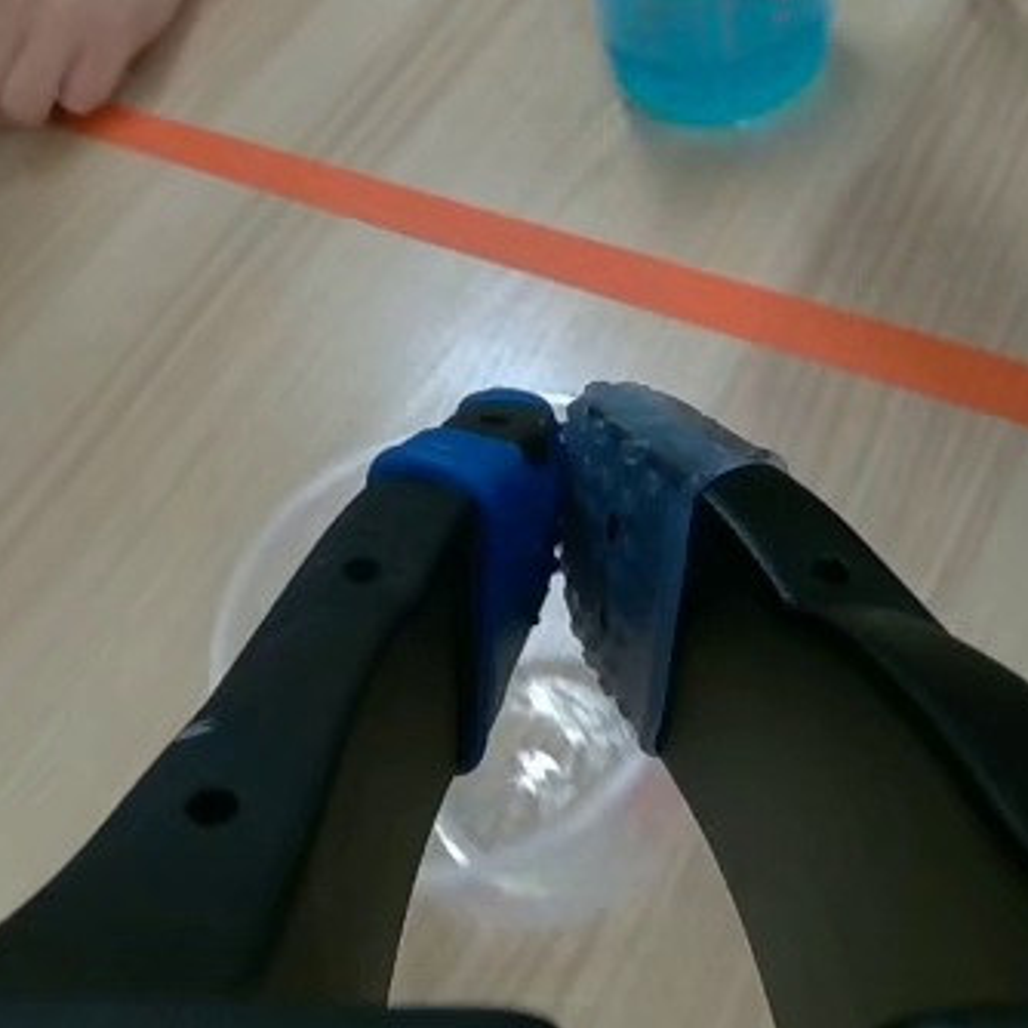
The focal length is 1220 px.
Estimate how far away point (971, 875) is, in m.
0.068
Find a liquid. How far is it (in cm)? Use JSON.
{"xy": [712, 13], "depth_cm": 36.2}
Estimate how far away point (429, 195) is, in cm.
42.6
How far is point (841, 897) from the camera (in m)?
0.083
